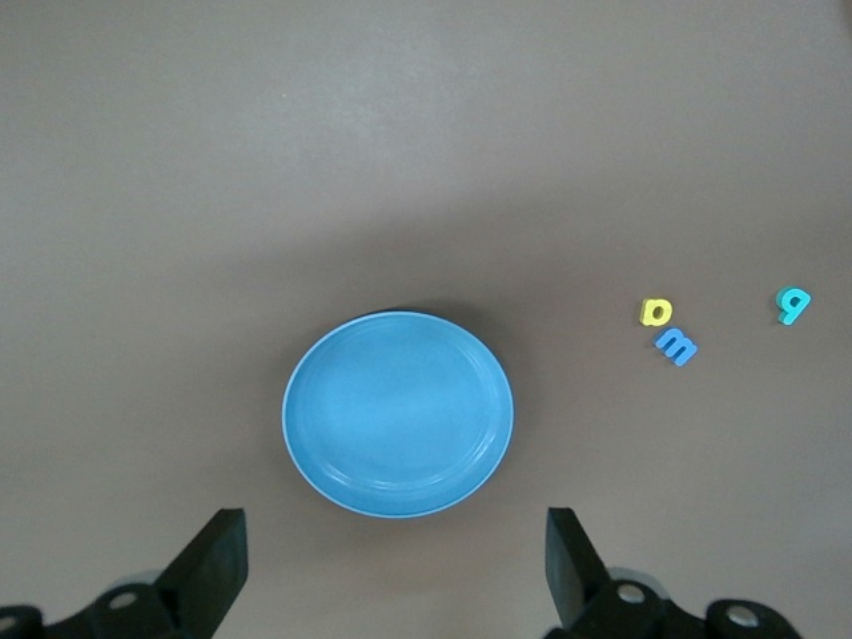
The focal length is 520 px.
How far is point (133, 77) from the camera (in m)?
0.371
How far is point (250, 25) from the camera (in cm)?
36.7
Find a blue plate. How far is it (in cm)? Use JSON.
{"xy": [397, 412], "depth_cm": 46.1}
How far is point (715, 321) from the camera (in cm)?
46.2
